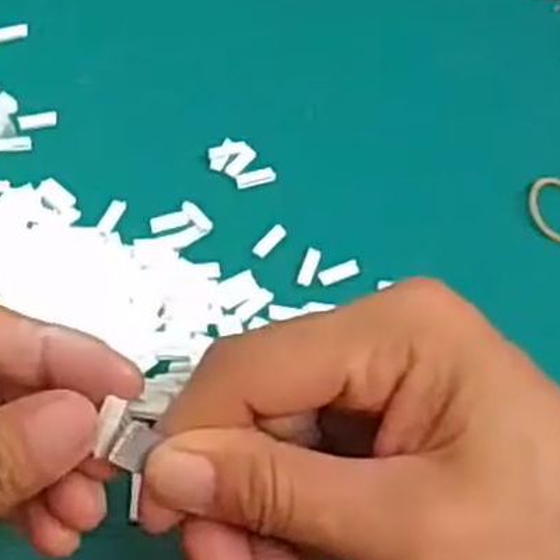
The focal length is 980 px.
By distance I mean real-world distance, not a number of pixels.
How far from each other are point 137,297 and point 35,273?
0.112ft

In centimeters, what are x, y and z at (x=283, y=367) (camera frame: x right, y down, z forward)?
(0.0, 1.9, 21.7)

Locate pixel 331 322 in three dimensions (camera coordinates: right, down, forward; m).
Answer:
(0.011, 0.009, 0.216)

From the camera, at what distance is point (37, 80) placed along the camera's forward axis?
0.367 metres

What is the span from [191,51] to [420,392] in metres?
0.214

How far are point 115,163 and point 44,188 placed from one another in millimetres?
28

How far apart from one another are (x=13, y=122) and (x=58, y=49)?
45 millimetres

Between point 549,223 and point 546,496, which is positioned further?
point 549,223

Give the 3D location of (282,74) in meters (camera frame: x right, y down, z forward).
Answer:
(0.001, -0.080, 0.380)

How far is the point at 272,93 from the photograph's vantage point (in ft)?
1.233

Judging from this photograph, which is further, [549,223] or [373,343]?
[549,223]

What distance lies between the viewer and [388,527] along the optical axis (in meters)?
0.210

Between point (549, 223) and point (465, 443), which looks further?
point (549, 223)

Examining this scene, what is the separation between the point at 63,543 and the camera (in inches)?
8.91

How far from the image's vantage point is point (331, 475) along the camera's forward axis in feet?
0.699

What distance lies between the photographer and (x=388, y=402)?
0.721 feet

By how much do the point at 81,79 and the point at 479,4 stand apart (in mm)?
169

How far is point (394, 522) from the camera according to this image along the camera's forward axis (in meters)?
0.210

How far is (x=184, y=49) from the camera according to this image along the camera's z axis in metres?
0.386

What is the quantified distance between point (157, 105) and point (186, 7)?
5.6cm

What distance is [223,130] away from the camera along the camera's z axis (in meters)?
0.362
